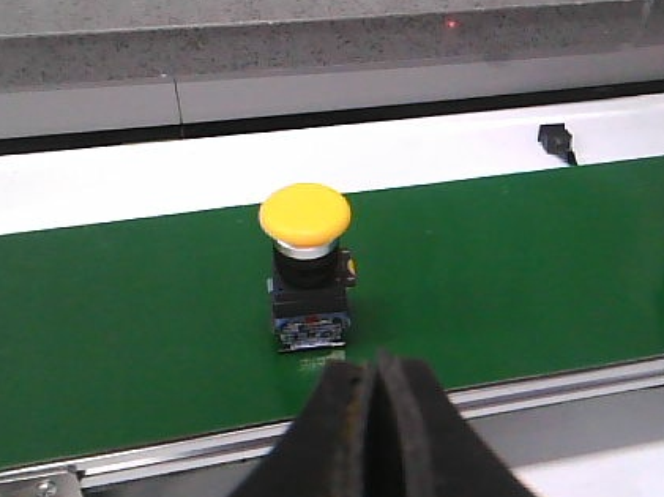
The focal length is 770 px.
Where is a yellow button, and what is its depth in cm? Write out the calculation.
Pixel: (303, 213)
Edges: (259, 215), (349, 215)
Span in the image = 349 - 259 = 90 px
True span: about 3.6 cm
Distance = focal length * true span / span in the image = 770 * 3.6 / 90 = 30.8 cm
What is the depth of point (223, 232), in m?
0.42
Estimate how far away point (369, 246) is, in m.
0.41
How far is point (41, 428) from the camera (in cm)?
32.4
